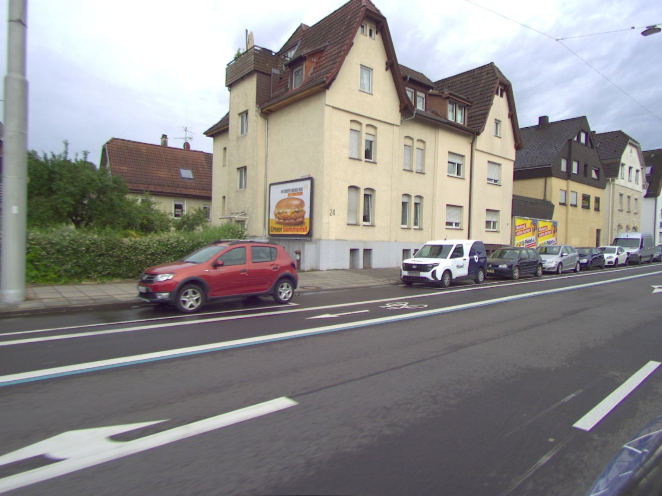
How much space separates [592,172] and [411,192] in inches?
1040

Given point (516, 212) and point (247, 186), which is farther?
point (516, 212)

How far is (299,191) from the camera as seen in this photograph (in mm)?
20171

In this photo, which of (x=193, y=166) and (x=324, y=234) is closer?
(x=324, y=234)

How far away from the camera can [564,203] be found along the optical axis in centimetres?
3714

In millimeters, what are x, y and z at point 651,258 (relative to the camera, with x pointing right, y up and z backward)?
(25761, -851, -34714)

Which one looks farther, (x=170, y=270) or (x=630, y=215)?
(x=630, y=215)

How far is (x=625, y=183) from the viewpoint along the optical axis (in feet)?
154

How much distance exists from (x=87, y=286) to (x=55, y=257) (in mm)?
1314

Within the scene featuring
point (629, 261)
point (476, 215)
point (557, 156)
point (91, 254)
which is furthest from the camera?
point (557, 156)

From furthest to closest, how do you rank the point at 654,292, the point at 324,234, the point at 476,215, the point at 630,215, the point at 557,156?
the point at 630,215, the point at 557,156, the point at 476,215, the point at 324,234, the point at 654,292

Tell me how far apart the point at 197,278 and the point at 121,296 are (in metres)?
3.03

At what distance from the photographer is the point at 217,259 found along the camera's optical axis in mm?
9581

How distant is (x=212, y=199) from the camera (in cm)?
2814

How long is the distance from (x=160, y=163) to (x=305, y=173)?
20.6m

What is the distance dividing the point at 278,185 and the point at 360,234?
5.01 meters

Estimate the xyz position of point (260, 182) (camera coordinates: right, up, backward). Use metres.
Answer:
(-3.92, 3.50, -22.60)

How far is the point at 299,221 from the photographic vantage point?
794 inches

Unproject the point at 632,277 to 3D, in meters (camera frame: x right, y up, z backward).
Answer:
(14.17, -1.31, -20.24)

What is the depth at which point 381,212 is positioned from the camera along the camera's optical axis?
21.8 m

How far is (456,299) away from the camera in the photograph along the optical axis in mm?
11957

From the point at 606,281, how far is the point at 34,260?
835 inches

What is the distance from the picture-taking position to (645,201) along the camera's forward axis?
51876mm
